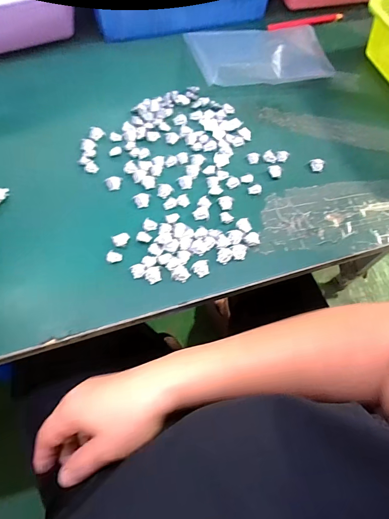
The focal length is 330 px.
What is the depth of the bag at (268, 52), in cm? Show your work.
Endpoints: (194, 59), (324, 52)
Physical size ≈ 19.6 cm
Size in pixels = √((324 - 194)² + (59 - 52)²) = 130 px
Depth = focal length · physical size / size in pixels = 330 · 19.6 / 130 = 49.8 cm
